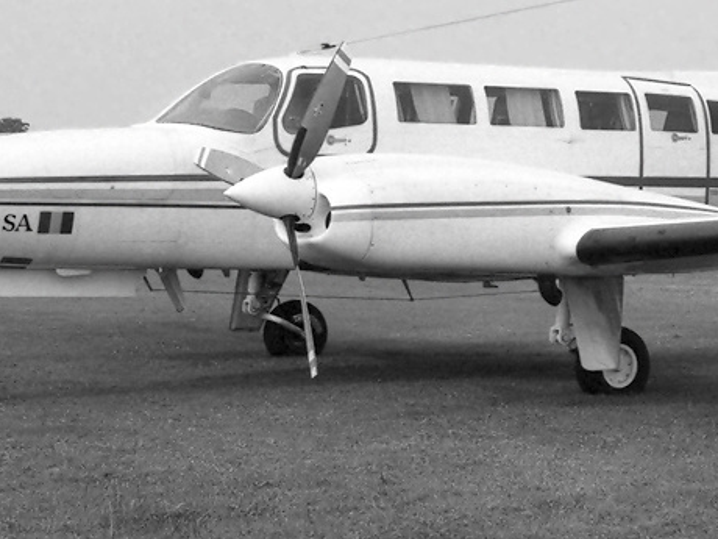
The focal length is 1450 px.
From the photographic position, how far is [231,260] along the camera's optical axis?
46.0ft

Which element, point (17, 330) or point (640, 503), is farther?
point (17, 330)

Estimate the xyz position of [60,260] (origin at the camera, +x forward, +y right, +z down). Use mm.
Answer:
(13110, -2623, -90)

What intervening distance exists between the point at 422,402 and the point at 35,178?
384 centimetres

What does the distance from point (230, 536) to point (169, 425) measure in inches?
151

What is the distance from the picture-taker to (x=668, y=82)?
51.4 feet

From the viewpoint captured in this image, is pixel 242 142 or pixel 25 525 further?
pixel 242 142

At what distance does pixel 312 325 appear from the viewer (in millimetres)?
16780

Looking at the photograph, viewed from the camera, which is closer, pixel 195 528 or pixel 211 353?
pixel 195 528

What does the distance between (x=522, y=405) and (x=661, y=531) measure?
191 inches

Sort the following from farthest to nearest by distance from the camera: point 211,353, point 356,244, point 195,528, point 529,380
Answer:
point 211,353 → point 529,380 → point 356,244 → point 195,528

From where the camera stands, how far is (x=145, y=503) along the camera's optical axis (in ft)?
27.3

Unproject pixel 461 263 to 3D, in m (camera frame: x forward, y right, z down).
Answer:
(12.41, 0.88, -0.05)

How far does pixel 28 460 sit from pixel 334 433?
89.3 inches

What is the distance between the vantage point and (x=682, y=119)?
15499 millimetres

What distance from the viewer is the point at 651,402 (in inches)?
491

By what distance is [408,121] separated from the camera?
14.2 m

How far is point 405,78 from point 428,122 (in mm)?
504

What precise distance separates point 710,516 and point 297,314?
10.1 m

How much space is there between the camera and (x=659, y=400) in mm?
12581

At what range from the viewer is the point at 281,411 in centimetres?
1202

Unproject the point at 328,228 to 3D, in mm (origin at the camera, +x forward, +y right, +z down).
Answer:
(12026, -247, -336)

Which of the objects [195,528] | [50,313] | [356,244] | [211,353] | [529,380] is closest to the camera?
[195,528]
